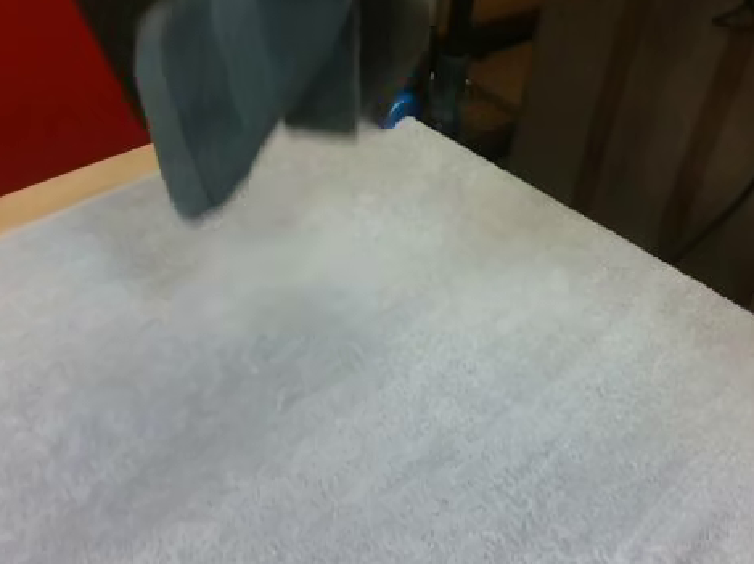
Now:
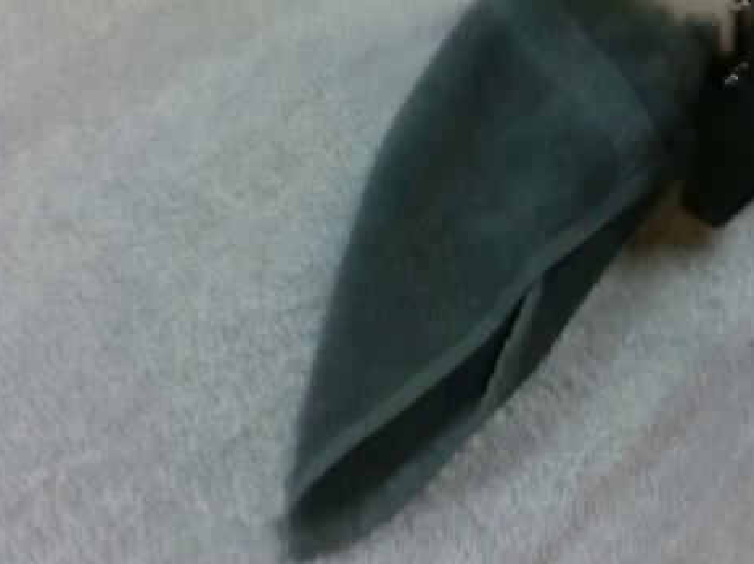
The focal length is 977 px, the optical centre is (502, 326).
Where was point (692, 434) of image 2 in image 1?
out of view
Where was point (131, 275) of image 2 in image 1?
out of view
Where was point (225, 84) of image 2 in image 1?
[194, 563]
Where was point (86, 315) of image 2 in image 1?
out of view
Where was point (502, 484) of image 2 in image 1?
out of view
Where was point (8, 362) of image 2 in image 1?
out of view
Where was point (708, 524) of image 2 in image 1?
out of view
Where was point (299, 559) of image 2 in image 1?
out of view
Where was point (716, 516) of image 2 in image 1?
out of view
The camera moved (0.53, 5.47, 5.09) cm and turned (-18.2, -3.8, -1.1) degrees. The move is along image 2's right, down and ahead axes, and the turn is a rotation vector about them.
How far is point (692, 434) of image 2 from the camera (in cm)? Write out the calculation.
In image 1: out of view, so can't triangulate
Depth ≈ 34.1 cm
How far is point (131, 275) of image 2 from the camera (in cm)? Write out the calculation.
In image 1: out of view, so can't triangulate
Depth ≈ 32.6 cm
